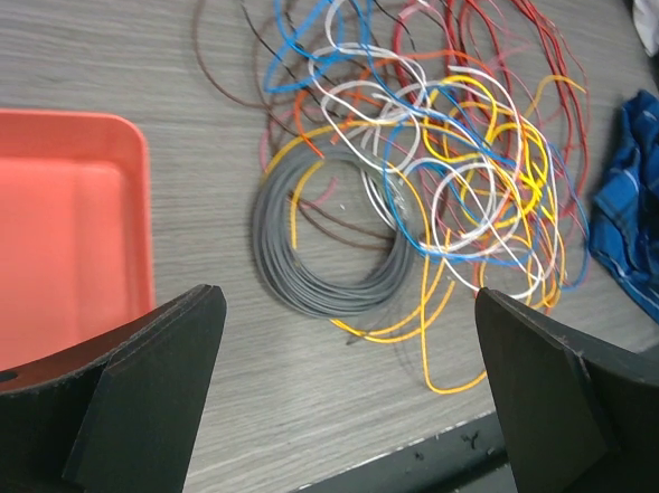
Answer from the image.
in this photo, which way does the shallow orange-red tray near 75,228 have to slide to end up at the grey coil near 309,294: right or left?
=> Right
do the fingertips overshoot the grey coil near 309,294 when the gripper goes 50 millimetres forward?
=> No
